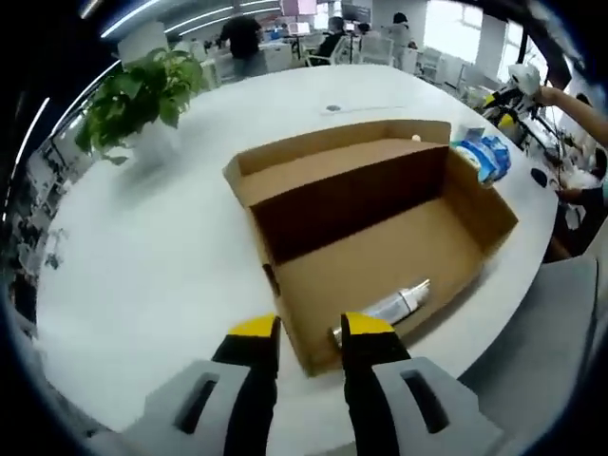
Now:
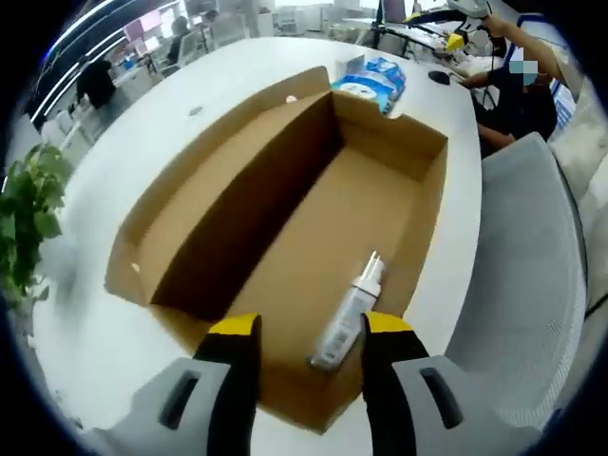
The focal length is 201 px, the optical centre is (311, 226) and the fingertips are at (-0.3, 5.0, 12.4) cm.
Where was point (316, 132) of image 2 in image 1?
[424, 172]
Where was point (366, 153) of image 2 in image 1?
[453, 209]
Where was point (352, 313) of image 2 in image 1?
[387, 312]
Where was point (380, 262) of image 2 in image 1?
[426, 289]
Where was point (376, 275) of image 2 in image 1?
[418, 296]
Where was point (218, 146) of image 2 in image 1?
[343, 145]
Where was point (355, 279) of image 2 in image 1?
[403, 290]
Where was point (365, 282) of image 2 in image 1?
[409, 296]
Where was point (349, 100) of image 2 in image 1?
[459, 160]
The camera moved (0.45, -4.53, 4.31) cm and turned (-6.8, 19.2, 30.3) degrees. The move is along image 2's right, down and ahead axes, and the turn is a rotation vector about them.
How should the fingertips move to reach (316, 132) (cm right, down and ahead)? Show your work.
Match in image 1: (424, 172)
Lens distortion: too large to triangulate
Depth ≈ 22.3 cm
Right of the camera ≈ 0.7 cm
Down from the camera ≈ -11.3 cm
From the fingertips = (right, down, depth) - fingertips = (0.7, -11.3, 22.3) - (-0.3, 5.0, 12.4) = (1.0, -16.3, 9.9) cm
If I closed now, would that point be between the fingertips? no
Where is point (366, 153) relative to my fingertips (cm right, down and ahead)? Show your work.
Match in image 1: (453, 209)
Lens distortion: too large to triangulate
Depth ≈ 26.4 cm
Right of the camera ≈ 7.8 cm
Down from the camera ≈ -10.3 cm
From the fingertips = (right, down, depth) - fingertips = (7.8, -10.3, 26.4) - (-0.3, 5.0, 12.4) = (8.1, -15.3, 14.0) cm
If I closed now, would that point be between the fingertips? no
